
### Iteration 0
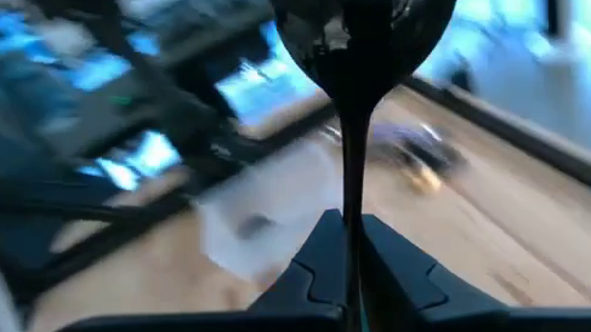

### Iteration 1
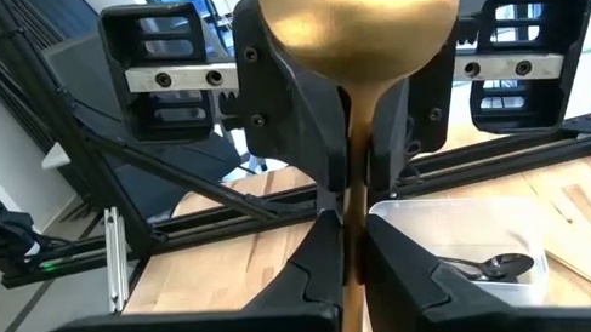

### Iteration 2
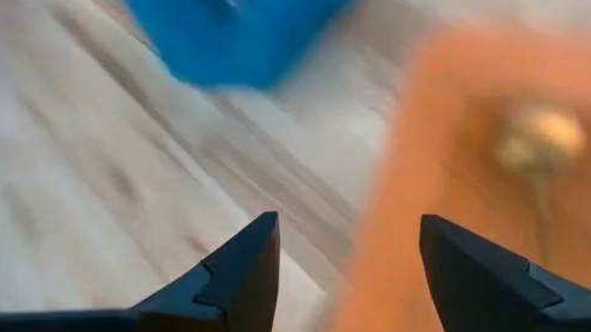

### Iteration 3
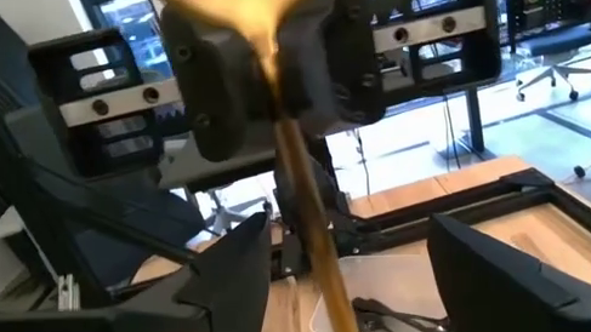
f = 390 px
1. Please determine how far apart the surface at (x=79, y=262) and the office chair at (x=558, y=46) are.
around 3362 mm
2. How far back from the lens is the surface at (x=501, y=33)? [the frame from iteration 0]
around 2363 mm
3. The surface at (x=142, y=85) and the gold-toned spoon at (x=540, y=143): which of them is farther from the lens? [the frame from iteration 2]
the surface at (x=142, y=85)
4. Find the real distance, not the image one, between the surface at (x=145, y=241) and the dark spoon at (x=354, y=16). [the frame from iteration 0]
around 668 mm
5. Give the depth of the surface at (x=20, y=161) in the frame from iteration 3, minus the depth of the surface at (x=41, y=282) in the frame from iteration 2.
121 mm
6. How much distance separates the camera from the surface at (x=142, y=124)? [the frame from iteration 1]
around 175 mm
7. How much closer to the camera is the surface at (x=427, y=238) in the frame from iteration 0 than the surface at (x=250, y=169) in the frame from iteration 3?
582 mm
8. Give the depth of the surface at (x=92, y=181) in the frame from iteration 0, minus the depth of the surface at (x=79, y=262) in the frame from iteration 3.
1227 mm
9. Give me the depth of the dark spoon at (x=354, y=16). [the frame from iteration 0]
around 81 mm
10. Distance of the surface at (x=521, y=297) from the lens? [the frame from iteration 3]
around 64 mm
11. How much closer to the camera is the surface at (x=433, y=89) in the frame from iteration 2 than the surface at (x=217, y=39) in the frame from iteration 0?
762 mm
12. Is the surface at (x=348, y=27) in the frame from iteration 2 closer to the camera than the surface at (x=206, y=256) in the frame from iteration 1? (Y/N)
Y
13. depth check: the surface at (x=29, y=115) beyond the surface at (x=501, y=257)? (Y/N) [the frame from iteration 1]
Y
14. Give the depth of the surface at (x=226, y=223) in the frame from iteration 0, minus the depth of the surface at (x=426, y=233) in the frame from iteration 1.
74 mm
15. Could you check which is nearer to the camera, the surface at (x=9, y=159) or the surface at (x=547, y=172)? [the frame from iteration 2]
the surface at (x=547, y=172)
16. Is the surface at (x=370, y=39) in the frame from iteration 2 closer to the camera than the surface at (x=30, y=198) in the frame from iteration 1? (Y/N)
Y
